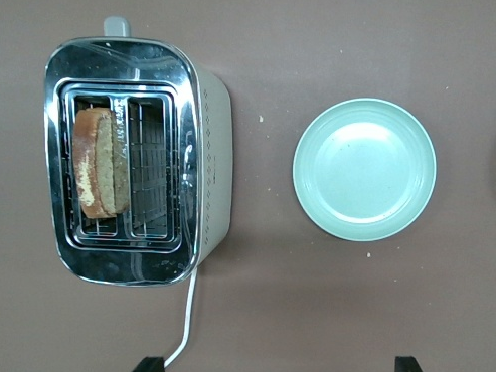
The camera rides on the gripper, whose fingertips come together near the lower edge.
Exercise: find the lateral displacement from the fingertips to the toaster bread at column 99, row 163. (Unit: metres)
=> left: 0.176 m
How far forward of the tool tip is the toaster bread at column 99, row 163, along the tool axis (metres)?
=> 0.193 m
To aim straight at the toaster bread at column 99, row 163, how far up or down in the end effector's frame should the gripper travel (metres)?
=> up: 0.094 m
